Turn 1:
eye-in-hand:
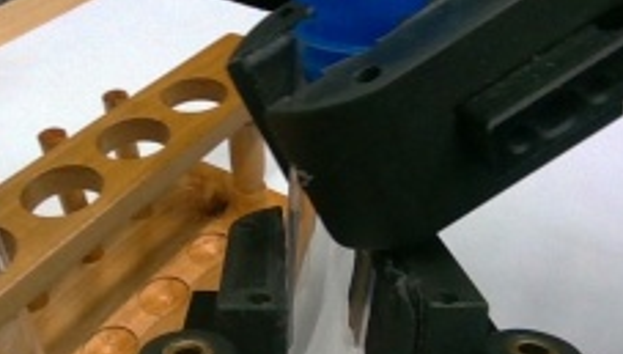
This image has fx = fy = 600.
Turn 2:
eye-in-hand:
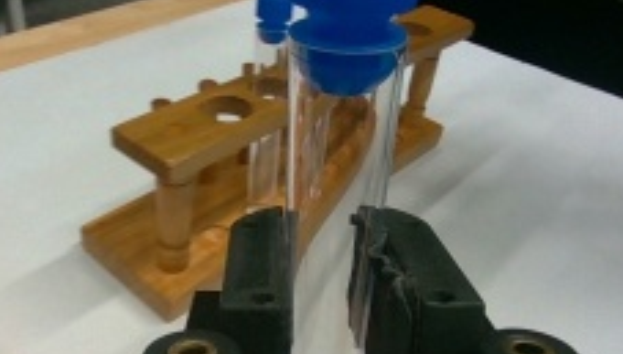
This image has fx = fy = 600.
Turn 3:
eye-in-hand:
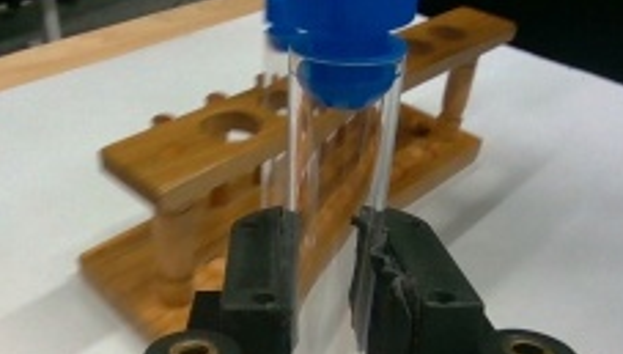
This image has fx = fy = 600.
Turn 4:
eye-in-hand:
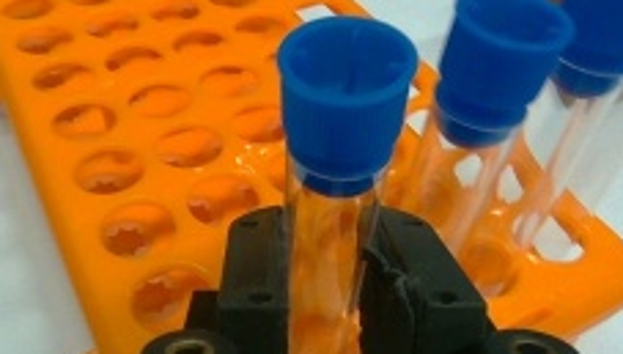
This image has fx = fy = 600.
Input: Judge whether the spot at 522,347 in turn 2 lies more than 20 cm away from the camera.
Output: no
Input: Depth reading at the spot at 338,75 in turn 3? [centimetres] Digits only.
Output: 6.4
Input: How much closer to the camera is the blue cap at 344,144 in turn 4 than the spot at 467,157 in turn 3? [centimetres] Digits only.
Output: 31.0
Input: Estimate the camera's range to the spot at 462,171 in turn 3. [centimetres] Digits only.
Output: 37.4
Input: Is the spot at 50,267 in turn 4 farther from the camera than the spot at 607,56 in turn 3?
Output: no
